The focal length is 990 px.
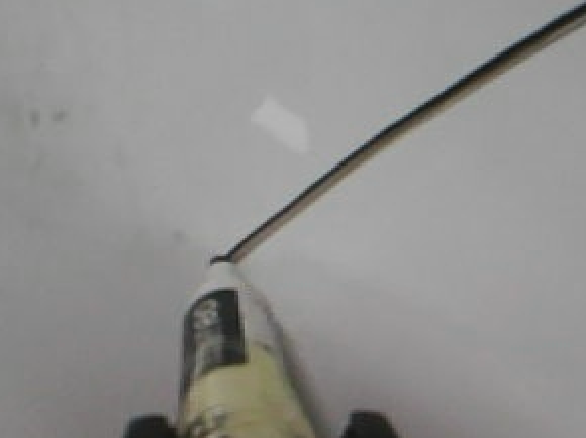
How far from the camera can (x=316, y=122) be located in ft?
0.575

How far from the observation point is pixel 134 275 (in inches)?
7.56

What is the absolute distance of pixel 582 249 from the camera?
151 mm

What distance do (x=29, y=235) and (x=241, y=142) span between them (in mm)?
54

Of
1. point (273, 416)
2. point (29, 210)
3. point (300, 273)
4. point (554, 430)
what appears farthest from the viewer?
point (29, 210)

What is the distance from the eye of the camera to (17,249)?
0.678ft

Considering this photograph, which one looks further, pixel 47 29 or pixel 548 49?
pixel 47 29

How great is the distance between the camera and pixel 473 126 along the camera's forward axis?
16.2 centimetres

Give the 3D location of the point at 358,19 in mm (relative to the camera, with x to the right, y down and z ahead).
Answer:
(11, -35, 173)

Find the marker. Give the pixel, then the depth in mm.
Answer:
(241, 434), 104 mm

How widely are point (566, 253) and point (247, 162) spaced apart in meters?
0.060

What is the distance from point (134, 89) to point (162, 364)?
54mm

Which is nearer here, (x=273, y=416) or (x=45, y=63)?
(x=273, y=416)

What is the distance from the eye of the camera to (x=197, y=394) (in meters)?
0.118

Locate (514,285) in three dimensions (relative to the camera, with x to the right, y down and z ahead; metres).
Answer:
(0.034, 0.010, 0.156)

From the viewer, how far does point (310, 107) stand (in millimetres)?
176

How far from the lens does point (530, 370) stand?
15.4cm

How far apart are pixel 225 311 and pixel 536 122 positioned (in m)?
0.058
